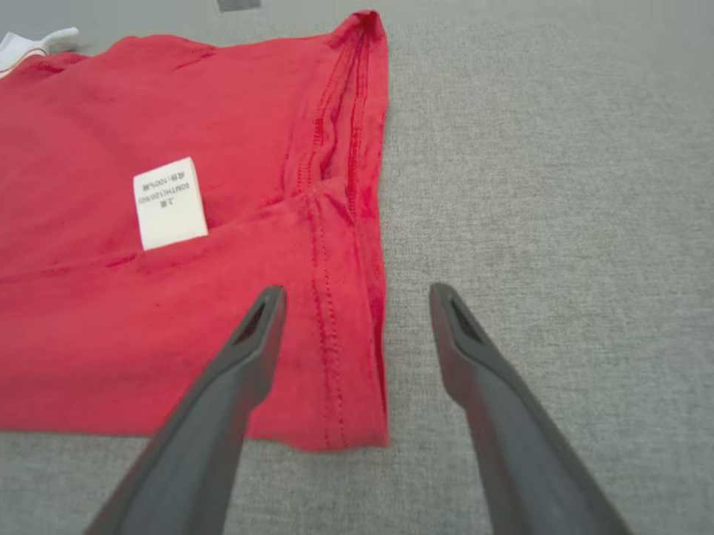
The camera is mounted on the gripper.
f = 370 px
Question: So how far away from us is the point at 155,38 in this picture in centimeters?
Answer: 24.1

Question: distance camera the point at 708,513
Answer in centimeters.
Answer: 9.7

Question: From this vantage point, how far off is the point at 44,122 in centimeters?
Answer: 21.1

Question: How do the point at 63,209 and the point at 305,81 compare, which is closer to the camera?
Answer: point at 63,209

Question: Judging by depth only, is the point at 393,353 nearer to the viewer than the point at 367,53?
Answer: Yes.

